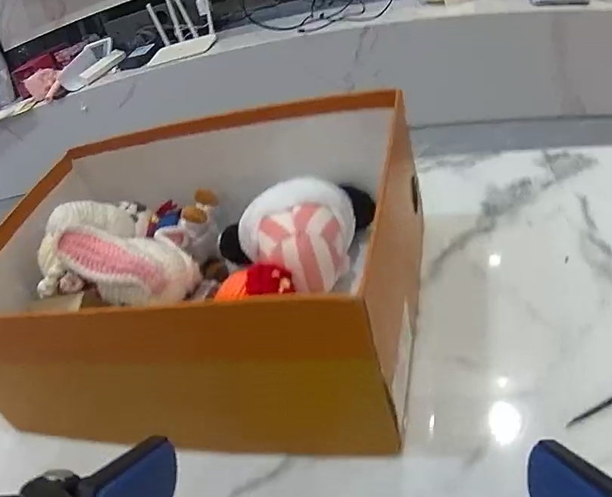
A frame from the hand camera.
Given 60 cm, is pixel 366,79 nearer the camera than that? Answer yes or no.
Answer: No.
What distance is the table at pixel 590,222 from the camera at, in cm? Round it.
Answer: 39 cm.
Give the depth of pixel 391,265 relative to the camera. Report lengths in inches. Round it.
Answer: 11 in.
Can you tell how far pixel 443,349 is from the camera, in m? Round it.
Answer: 0.34 m.
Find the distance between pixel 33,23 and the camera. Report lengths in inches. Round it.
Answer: 70 in.
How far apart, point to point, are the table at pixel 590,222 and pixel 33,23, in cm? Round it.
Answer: 201 cm.
